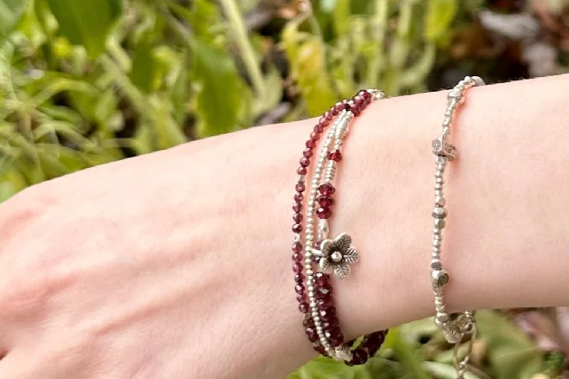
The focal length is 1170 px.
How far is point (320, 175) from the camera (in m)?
0.276
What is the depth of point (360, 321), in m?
0.280
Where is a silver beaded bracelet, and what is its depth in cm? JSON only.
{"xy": [438, 273], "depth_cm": 26.6}
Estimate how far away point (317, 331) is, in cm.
27.7
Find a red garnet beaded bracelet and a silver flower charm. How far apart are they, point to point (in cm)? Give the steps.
Red garnet beaded bracelet: pixel (319, 240), depth ≈ 27.2 cm
Silver flower charm: pixel (338, 255), depth ≈ 27.0 cm
Difference in the image plane ≈ 0.5 cm
Depth difference = 27.2 - 27.0 = 0.2 cm
Distance = √(difference in the image plane² + depth difference²) = √(0.5² + 0.2²) = 0.5 cm
